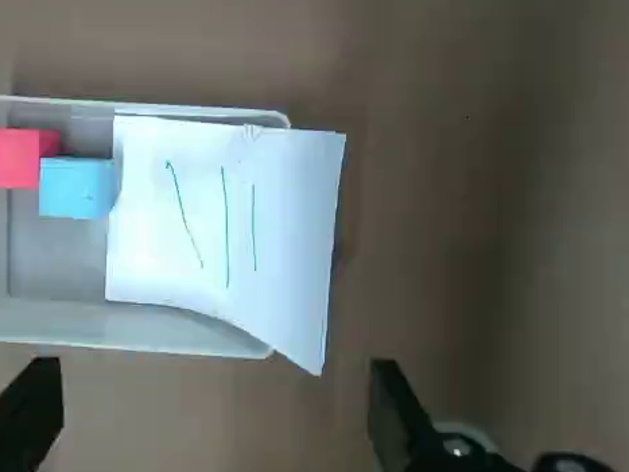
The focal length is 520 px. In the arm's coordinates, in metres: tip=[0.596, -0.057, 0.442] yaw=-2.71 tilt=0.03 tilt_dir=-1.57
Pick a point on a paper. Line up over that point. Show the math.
Paper: pixel (224, 213)
Going straight down, the gripper lands at: (239, 210)
Error right in the picture ≈ -0.018 m
Error up in the picture ≈ -0.011 m
Picture right, in the arm's axes = (cos(yaw), sin(yaw)) = (cos(-2.71), sin(-2.71)) = (-0.908, -0.418)
Picture up, in the arm's axes = (-sin(yaw), cos(yaw)) = (0.418, -0.908)
Move = error right * picture right + error up * picture up = -0.018 * (-0.908, -0.418) + (-0.011) * (0.418, -0.908) = (0.012, 0.018) m
New position = tip + move = (0.596, -0.057) + (0.012, 0.018) = (0.608, -0.039) m
Length of the move = sqrt(0.012^2 + 0.018^2) = 0.022 m
Already lined up (within 0.02 m)? 0.022 >= 0.02, so no
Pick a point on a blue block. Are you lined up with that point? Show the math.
Blue block: pixel (77, 186)
Going straight down, the gripper lands at: (239, 210)
Error right in the picture ≈ -0.167 m
Error up in the picture ≈ 0.025 m
Picture right, in the arm's axes = (cos(yaw), sin(yaw)) = (cos(-2.71), sin(-2.71)) = (-0.908, -0.418)
Picture up, in the arm's axes = (-sin(yaw), cos(yaw)) = (0.418, -0.908)
Move = error right * picture right + error up * picture up = -0.167 * (-0.908, -0.418) + 0.025 * (0.418, -0.908) = (0.162, 0.047) m
New position = tip + move = (0.596, -0.057) + (0.162, 0.047) = (0.758, -0.010) m
Length of the move = sqrt(0.162^2 + 0.047^2) = 0.169 m
Lined up (within 0.02 m)? 0.169 >= 0.02, so no
